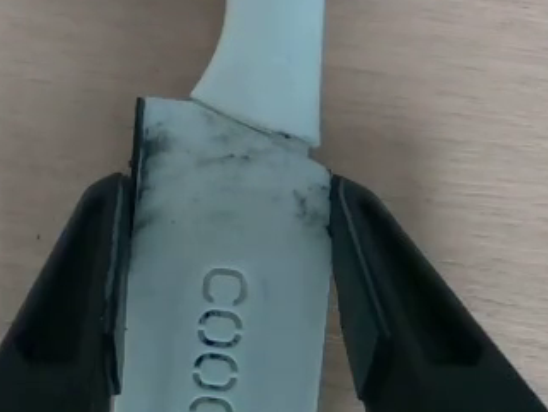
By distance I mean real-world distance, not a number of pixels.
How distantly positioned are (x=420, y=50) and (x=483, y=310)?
0.219ft

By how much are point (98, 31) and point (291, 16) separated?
50 millimetres

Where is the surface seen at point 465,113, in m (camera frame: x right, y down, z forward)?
(0.047, -0.023, 0.150)

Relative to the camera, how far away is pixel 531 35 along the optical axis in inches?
6.11

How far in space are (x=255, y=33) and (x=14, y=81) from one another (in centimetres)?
6.3

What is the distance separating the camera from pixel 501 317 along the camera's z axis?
0.14 meters

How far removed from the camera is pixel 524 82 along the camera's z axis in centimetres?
15.3

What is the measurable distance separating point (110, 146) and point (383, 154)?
0.07 m

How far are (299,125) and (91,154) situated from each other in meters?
0.05

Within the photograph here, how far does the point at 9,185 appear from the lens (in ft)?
0.43

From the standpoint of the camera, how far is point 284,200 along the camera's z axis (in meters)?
0.12

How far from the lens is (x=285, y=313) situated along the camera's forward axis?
122 mm

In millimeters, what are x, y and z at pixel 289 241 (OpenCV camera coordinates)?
(3, 8, 124)

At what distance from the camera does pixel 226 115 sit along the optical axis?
0.12 m

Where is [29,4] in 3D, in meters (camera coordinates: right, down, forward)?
(-0.064, -0.053, 0.139)

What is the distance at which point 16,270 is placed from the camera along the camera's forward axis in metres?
0.13

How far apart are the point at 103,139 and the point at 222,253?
4.5 centimetres

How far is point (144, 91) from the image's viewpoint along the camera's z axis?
0.14 meters
